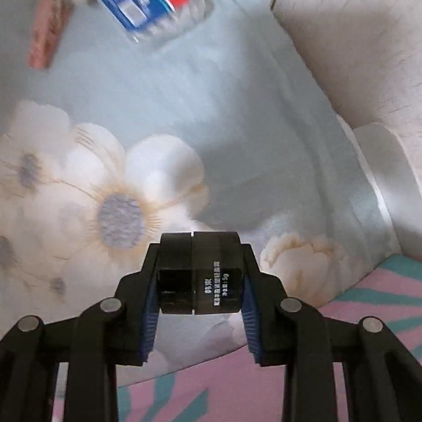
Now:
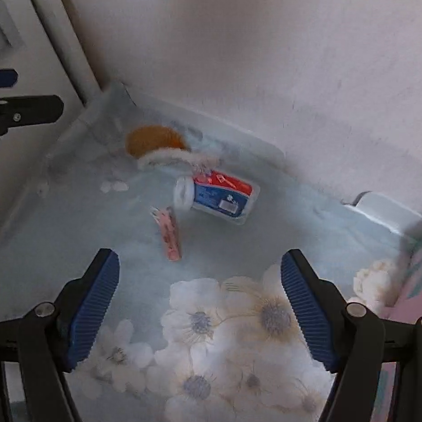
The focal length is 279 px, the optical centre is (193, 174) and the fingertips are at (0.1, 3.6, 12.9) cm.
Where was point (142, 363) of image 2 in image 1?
out of view
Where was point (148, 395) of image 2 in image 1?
out of view
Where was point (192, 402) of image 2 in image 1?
out of view
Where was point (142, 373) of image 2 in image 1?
out of view
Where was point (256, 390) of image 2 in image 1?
[57, 297]
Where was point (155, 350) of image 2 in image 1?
out of view
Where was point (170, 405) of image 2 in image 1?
out of view
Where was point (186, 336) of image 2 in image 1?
[9, 180]
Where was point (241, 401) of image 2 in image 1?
[39, 298]
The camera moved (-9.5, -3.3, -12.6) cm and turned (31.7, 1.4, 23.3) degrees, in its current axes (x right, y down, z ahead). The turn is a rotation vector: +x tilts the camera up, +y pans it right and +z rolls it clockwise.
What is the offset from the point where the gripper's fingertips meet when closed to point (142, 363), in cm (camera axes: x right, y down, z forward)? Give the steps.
Same point in image 1: out of view, so can't triangulate
Depth ≈ 24.0 cm
Right of the camera ≈ -5.4 cm
Down from the camera ≈ 19.8 cm
Offset = (right, down, depth) - fingertips = (-5.4, 19.8, 24.0) - (0.1, 3.6, 12.9) = (-5.5, 16.2, 11.1) cm
Between the fingers? no
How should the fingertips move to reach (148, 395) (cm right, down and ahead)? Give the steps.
Same point in image 1: out of view, so can't triangulate
Depth ≈ 21.5 cm
Right of the camera ≈ -4.6 cm
Down from the camera ≈ 22.5 cm
Offset = (right, down, depth) - fingertips = (-4.6, 22.5, 21.5) - (0.1, 3.6, 12.9) = (-4.7, 18.9, 8.6) cm
Between the fingers? no
